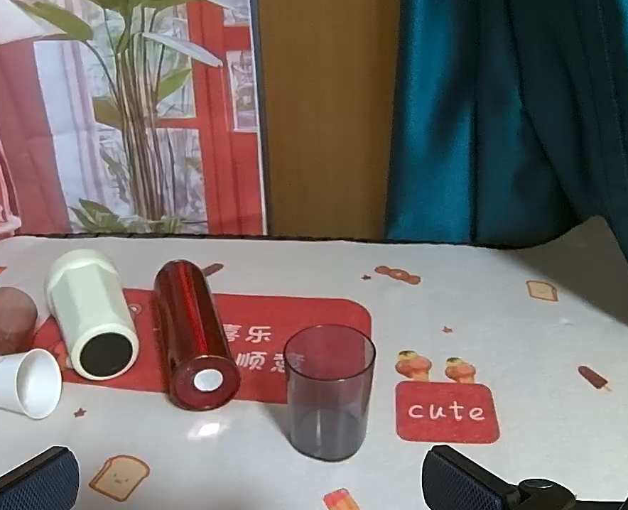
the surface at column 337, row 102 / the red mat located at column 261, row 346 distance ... 0.402 m
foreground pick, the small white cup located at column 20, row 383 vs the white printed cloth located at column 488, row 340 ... the small white cup
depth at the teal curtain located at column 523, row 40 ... 0.524 m
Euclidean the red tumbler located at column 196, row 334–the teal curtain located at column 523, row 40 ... 0.466 m
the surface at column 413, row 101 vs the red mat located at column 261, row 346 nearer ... the red mat located at column 261, row 346
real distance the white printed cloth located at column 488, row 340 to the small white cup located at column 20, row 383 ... 0.470 m
